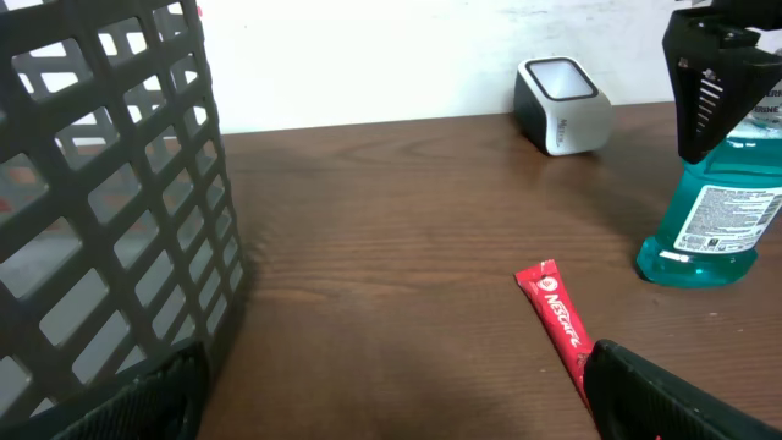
How far do I need to slide sideways to line up with the red sachet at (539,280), in cm?

For the red sachet: 11.6 cm to the right.

tcp to the red sachet along the approach axis, how far
In cm, please.

19.0 cm more.

